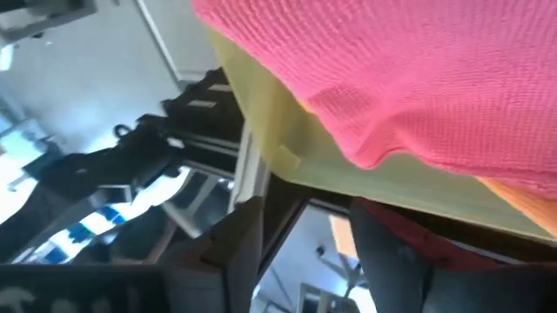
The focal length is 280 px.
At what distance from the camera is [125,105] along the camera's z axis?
234.5 cm

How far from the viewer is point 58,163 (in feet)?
1.15

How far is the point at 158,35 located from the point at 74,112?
211.6 cm

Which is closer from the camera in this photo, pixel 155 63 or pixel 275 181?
pixel 275 181

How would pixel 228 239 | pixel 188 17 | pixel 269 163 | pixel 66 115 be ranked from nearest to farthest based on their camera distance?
pixel 228 239 → pixel 269 163 → pixel 188 17 → pixel 66 115

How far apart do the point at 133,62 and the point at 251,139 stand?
6.592 ft

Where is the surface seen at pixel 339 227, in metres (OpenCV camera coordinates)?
(0.067, 0.077, 0.315)

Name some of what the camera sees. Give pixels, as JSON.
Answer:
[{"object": "pink towel", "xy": [418, 78]}]

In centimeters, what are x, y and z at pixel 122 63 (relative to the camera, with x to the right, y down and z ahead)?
(-108.9, -66.3, 194.3)

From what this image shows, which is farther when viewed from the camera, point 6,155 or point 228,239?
point 6,155

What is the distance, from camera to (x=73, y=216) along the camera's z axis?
13.45 inches

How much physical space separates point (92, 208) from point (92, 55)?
2238 mm

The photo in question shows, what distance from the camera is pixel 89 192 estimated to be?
34.2 centimetres

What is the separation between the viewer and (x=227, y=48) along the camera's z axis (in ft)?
0.58

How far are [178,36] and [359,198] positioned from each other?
163.5 cm

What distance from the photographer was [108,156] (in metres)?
0.36

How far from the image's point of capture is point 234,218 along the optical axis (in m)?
0.08

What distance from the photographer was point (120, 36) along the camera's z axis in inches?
68.51
